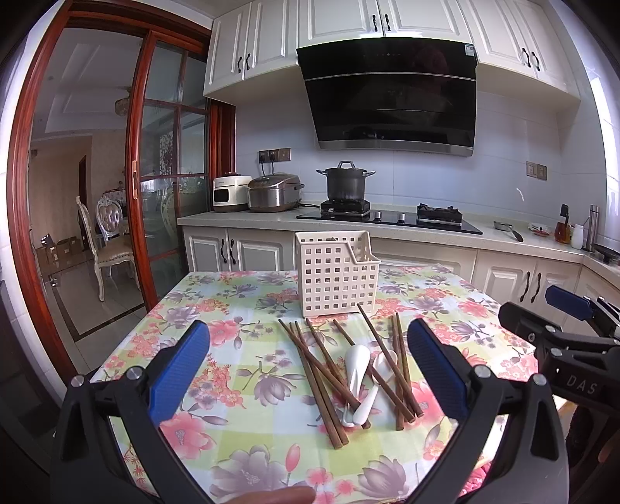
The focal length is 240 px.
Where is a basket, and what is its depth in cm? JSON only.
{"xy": [336, 264], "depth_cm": 41.3}
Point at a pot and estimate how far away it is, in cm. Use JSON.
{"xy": [345, 181], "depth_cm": 107.6}
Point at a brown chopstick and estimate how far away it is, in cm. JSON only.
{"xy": [405, 385], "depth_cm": 24.6}
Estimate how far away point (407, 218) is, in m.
1.06
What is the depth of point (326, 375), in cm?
28.2
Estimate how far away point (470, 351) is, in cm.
30.7
